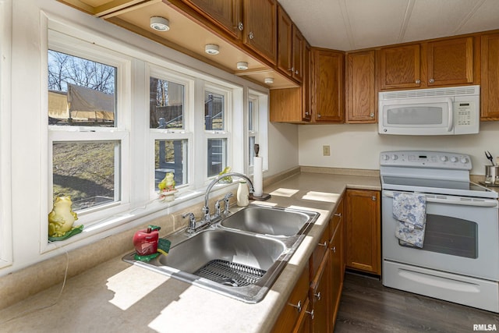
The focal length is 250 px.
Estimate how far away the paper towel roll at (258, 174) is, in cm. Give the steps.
Edge pixels: (257, 156), (257, 196)
Physical size ≈ 30.9 cm
Size in the image = 196 - 156 = 40 px
Distance from the camera = focal length · physical size / size in the image = 250 · 30.9 / 40 = 193.1 cm
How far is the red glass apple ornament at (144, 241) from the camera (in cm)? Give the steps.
Edge pixels: (147, 227), (147, 255)
Physical size ≈ 11.2 cm
Size in the image = 255 - 227 = 28 px
Distance from the camera = focal length · physical size / size in the image = 250 · 11.2 / 28 = 100.0 cm
